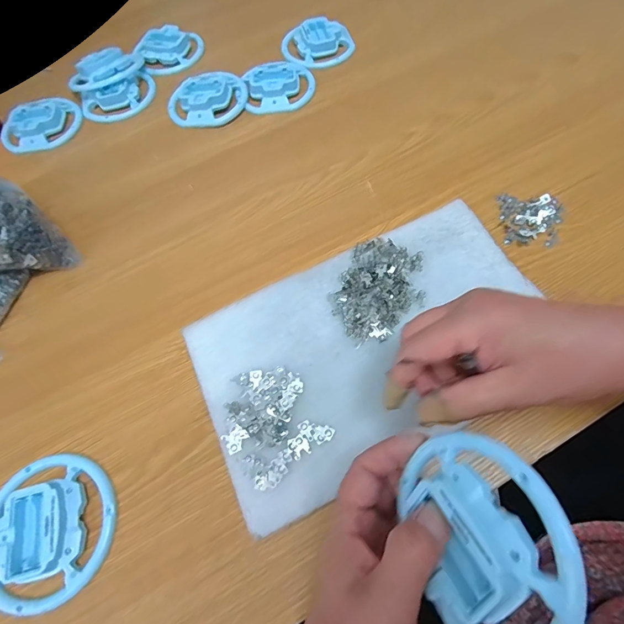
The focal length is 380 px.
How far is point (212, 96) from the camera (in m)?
0.472
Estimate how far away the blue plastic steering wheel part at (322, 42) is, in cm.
52.7
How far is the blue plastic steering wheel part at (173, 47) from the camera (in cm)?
54.6
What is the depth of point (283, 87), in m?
0.481
